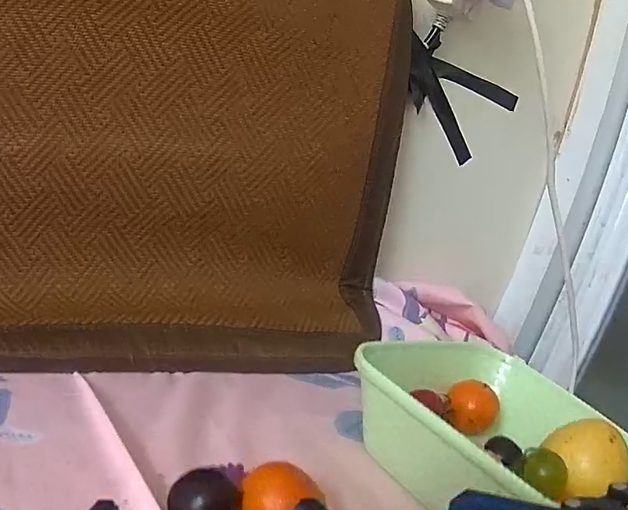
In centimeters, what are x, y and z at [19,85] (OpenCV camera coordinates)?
(-18.0, -11.7, 33.0)

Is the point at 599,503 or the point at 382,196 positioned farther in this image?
the point at 382,196

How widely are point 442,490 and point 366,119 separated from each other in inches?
11.81

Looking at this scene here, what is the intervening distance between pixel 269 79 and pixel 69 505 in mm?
323

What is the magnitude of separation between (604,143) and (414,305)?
12.80 inches

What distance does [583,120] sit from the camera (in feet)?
2.08

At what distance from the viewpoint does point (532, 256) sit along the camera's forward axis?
67.5 cm

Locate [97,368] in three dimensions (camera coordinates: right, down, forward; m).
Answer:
(-0.129, 0.066, 0.328)

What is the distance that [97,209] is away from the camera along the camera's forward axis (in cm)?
38.3

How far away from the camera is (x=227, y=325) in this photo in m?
0.41

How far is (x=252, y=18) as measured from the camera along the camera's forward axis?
1.291 feet

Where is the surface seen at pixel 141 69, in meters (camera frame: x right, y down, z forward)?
(-0.109, -0.129, 0.369)

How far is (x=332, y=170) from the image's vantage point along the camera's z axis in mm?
465

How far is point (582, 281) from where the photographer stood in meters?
0.62

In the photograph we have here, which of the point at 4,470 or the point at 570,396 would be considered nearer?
the point at 4,470

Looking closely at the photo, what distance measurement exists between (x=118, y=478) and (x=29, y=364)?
11.5cm

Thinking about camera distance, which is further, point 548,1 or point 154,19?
point 548,1

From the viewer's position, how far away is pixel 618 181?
1.980 feet

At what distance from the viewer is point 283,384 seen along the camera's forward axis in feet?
1.24

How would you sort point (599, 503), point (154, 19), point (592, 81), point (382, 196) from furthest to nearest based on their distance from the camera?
point (592, 81) → point (382, 196) → point (154, 19) → point (599, 503)

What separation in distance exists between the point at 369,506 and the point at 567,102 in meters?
0.56

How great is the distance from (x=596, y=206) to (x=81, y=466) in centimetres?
60.7

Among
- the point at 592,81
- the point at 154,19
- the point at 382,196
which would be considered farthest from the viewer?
the point at 592,81
